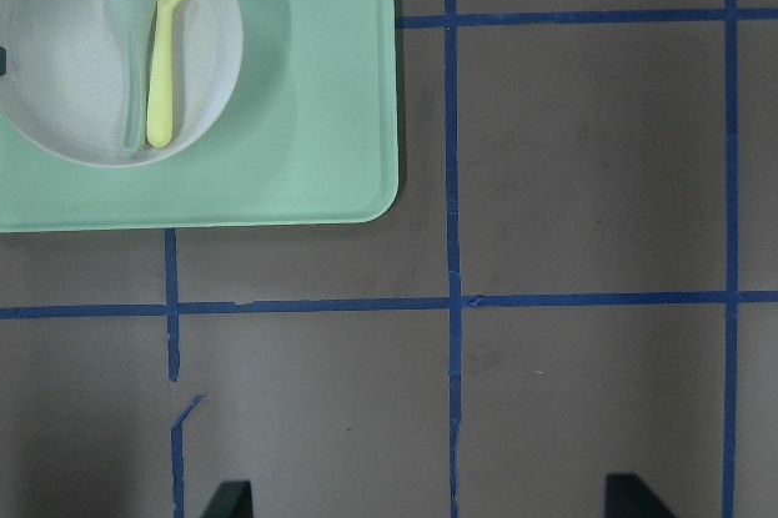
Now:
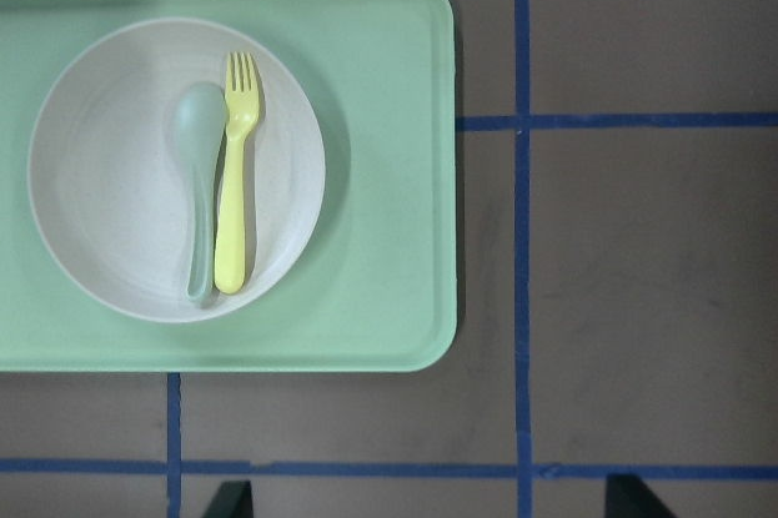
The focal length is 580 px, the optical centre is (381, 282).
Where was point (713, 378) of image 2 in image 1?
[603, 225]
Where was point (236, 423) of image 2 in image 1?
[223, 271]
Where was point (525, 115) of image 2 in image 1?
[452, 15]
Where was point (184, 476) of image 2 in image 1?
[181, 315]
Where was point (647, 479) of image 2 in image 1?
[552, 307]
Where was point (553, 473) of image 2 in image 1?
[478, 303]
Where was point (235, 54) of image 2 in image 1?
out of view
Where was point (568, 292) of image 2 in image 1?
[488, 158]
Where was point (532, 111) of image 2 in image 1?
[458, 11]
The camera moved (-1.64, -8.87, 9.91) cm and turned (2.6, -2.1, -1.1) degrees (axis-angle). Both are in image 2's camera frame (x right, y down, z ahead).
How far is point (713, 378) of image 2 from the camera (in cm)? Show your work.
In image 1: (603, 225)
Lens distortion: small
With the camera's turn undone = (603, 225) rotated by (-2.6, 2.1, 1.1) degrees = (628, 255)
Shift in y = 255 - 378 = -123 px
Pixels from centre = 255 - 282 = -27 px
Depth = (focal length * move down - pixels from centre * move ahead) / shift = (580 * (-8.87) - (-27) * 9.91) / (-123) = (-5144.6 - (-267.57)) / (-123) = -4877.03 / (-123) = 39.7 cm
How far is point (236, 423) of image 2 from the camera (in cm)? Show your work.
In image 1: (223, 271)
Lens distortion: small
With the camera's turn undone = (223, 271) rotated by (-2.6, 2.1, 1.1) degrees = (246, 295)
Shift in y = 295 - 423 = -128 px
Pixels from centre = 295 - 282 = 13 px
Depth = (focal length * move down - pixels from centre * move ahead) / shift = (580 * (-8.87) - 13 * 9.91) / (-128) = (-5144.6 - 128.83) / (-128) = -5273.43 / (-128) = 41.2 cm
